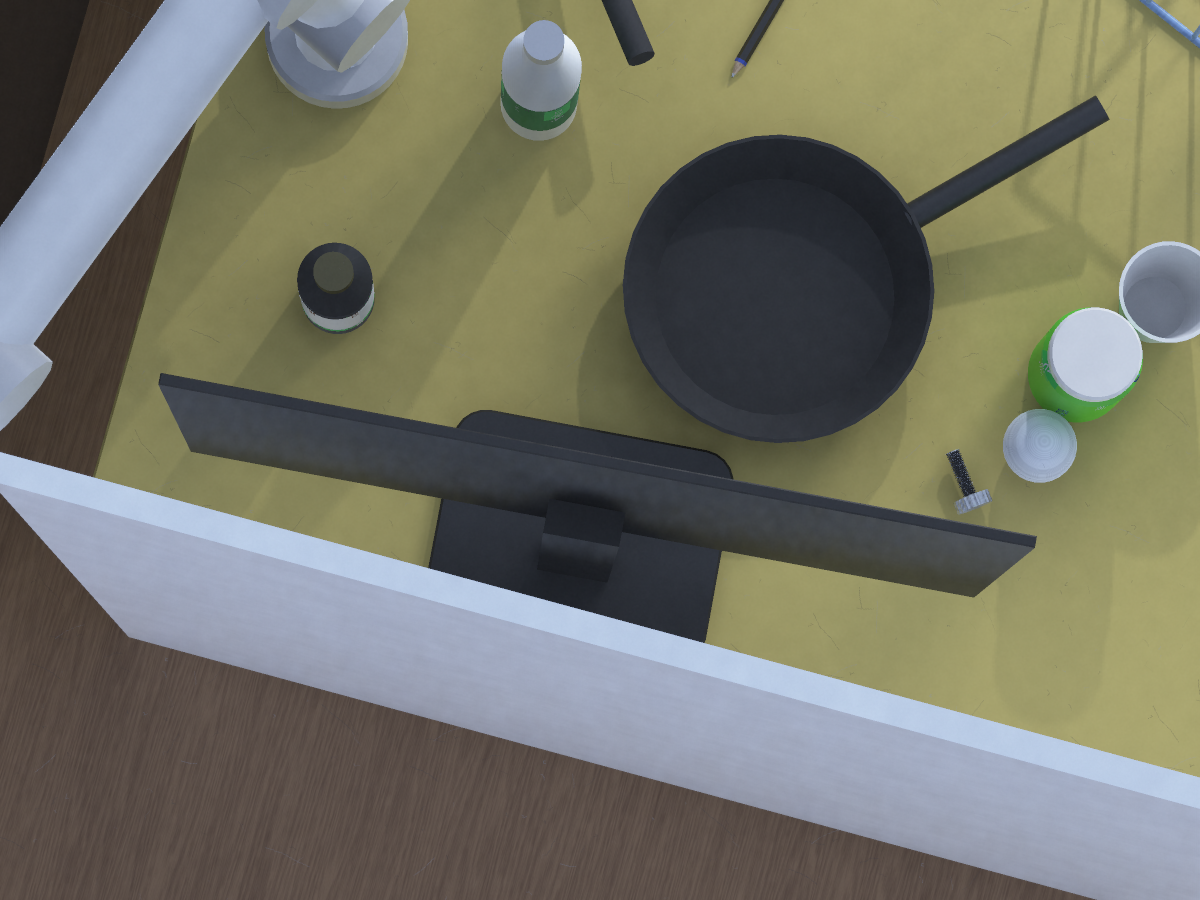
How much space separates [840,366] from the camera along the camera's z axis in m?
3.536

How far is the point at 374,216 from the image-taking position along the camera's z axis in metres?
3.544

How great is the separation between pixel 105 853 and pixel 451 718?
355 millimetres

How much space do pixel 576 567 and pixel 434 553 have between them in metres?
0.130

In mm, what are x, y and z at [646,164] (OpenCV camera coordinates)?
(36, -223, 3555)

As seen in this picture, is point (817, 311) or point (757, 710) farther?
point (817, 311)

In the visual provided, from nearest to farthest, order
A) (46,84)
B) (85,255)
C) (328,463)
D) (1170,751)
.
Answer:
(85,255), (328,463), (1170,751), (46,84)

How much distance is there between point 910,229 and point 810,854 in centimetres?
92.1

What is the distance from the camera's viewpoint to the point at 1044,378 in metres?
3.459

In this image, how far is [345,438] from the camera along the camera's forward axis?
312.2cm

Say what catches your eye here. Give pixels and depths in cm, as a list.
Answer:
- cup (1162, 292): 355.1 cm
- monitor (588, 505): 325.1 cm

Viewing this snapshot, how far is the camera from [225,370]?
3.526 metres

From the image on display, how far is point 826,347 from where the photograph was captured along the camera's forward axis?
3538 mm

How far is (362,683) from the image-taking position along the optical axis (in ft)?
13.192

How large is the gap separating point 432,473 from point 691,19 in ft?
1.724

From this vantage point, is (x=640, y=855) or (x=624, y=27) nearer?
(x=624, y=27)

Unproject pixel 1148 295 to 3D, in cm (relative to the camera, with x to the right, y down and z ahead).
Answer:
(42.7, -12.0, 355.0)

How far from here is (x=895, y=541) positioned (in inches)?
123.11
